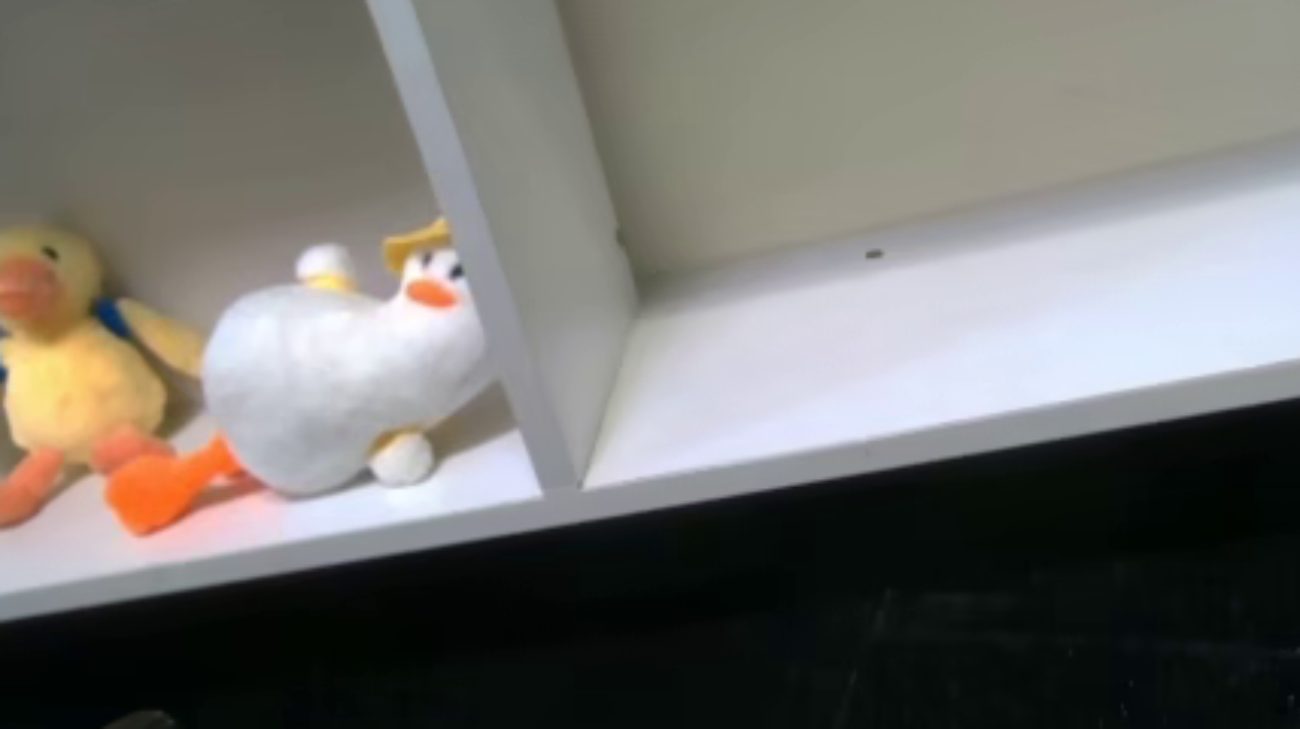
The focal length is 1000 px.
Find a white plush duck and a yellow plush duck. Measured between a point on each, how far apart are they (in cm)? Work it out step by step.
White plush duck: pixel (338, 372), depth ≈ 34.1 cm
Yellow plush duck: pixel (80, 387), depth ≈ 43.2 cm
Offset across the image ≈ 14.4 cm
Depth offset = 43.2 − 34.1 = 9.1 cm
Total distance = √(offset across the image² + depth offset²) = √(14.4² + 9.1²) = 17.0 cm
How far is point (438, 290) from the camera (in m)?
0.344
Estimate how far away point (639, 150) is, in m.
0.455
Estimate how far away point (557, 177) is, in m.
0.371
